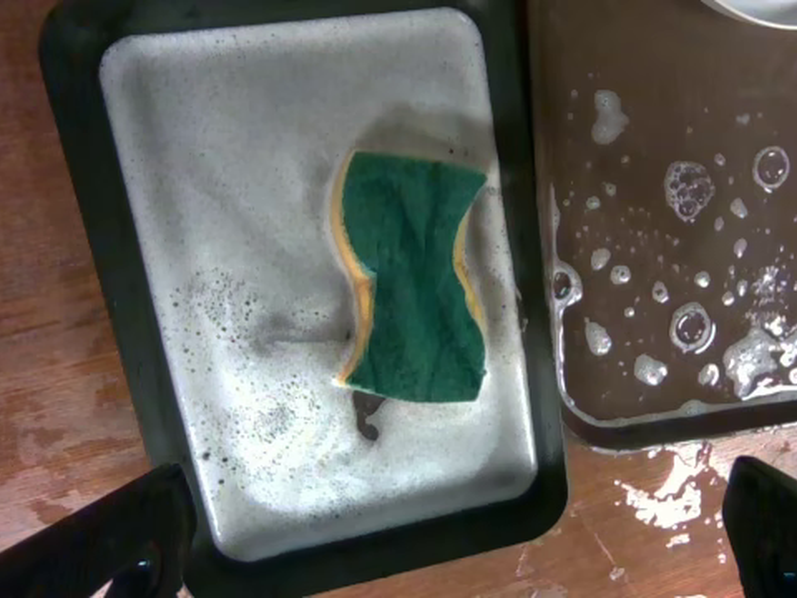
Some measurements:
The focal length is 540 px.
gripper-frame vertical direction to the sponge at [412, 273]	down
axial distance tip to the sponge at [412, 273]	17.4cm
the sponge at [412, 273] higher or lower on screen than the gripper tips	higher
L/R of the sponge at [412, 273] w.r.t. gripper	left
